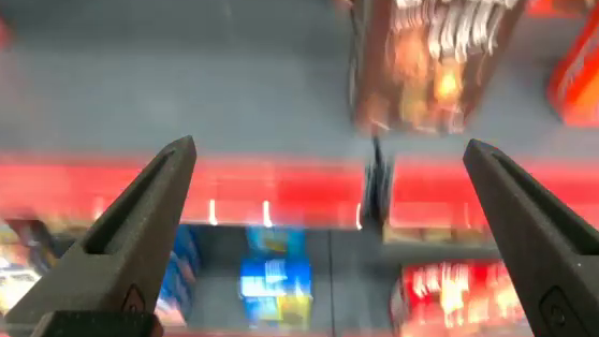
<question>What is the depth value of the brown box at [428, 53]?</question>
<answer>approximately 0.212 m</answer>
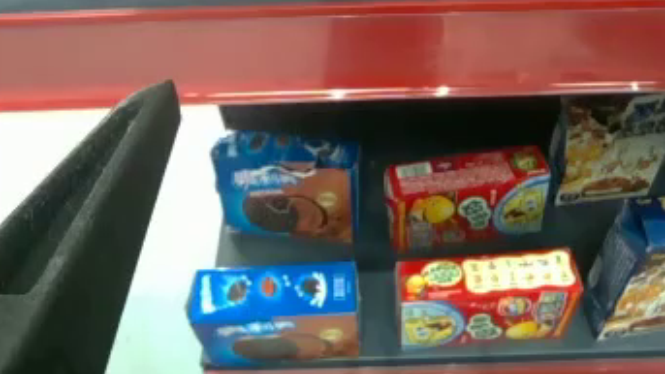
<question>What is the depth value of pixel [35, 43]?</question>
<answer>approximately 0.253 m</answer>
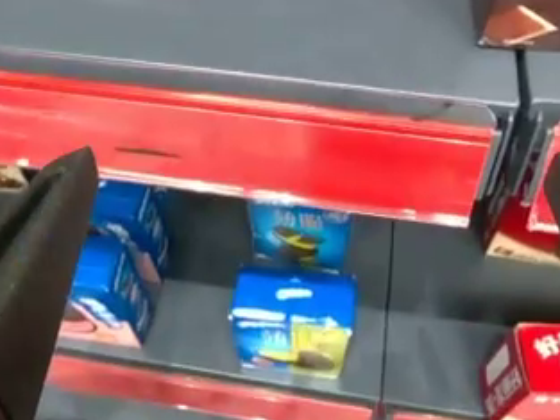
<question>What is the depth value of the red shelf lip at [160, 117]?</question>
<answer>approximately 0.216 m</answer>
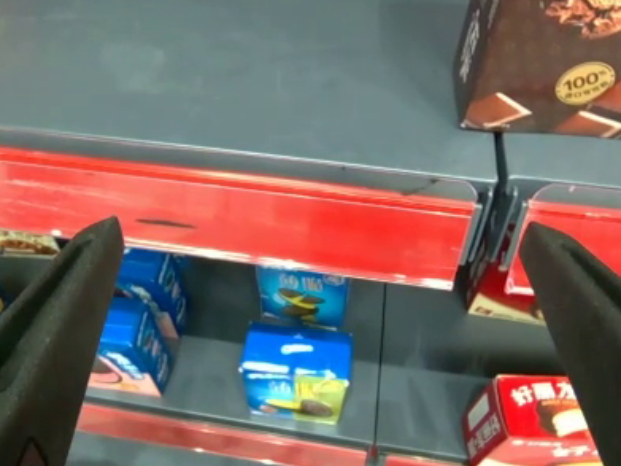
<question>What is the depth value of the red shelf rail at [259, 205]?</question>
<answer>approximately 0.214 m</answer>
